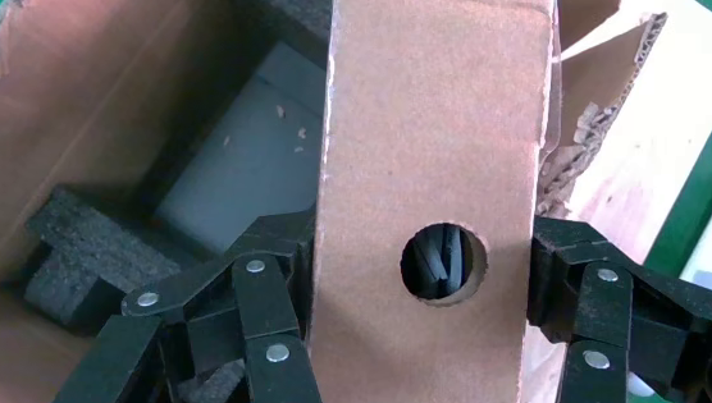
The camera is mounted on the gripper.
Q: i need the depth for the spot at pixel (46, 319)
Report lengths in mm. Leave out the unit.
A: 445
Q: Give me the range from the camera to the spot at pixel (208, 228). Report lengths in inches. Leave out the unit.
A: 21.3
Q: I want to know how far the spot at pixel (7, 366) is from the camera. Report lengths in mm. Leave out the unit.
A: 368
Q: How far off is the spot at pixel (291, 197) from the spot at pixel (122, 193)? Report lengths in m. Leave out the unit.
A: 0.154
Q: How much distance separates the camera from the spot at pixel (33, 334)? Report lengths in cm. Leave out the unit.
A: 41.7
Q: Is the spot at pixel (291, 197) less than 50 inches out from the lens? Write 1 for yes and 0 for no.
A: 1
